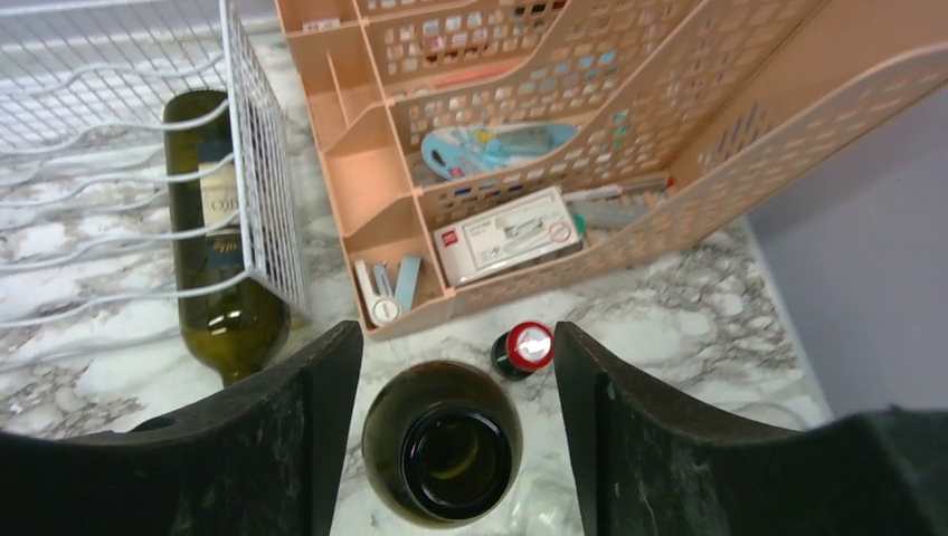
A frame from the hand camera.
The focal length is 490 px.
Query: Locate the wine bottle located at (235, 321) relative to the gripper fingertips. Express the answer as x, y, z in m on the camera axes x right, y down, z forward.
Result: -0.161, 0.016, 0.184
